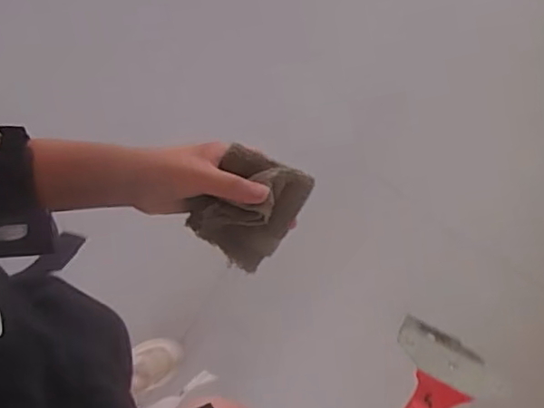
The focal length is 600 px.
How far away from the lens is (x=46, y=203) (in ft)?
1.65

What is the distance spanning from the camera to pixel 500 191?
5.763ft

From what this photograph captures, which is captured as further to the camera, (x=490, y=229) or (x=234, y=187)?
(x=490, y=229)

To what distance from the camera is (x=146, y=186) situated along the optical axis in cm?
50.3

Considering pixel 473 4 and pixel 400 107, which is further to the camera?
pixel 400 107

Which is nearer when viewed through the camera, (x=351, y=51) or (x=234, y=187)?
(x=234, y=187)

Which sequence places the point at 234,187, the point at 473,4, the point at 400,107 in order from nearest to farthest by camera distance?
the point at 234,187
the point at 473,4
the point at 400,107

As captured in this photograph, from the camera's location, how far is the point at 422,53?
172.4cm

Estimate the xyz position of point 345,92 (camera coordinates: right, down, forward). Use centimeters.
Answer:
(21.8, -33.1, 179.1)

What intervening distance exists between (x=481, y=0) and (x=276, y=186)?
1369 millimetres

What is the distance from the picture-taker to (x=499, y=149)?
5.753 ft

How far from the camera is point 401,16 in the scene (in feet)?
5.52

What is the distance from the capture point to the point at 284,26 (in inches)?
69.54

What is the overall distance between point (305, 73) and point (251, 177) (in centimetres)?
131.7

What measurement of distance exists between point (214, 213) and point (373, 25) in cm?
135.2

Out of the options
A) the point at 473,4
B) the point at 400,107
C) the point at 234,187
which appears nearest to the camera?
the point at 234,187

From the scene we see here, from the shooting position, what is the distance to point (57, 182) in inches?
19.42

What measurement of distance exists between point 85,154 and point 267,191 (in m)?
0.16

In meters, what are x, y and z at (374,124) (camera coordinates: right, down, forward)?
(0.309, -0.239, 1.827)

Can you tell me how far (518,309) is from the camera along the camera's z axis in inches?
69.21

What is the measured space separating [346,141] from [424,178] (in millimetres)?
261

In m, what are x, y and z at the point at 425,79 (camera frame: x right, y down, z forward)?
(0.446, -0.363, 1.773)

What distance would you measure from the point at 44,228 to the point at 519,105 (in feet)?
5.12
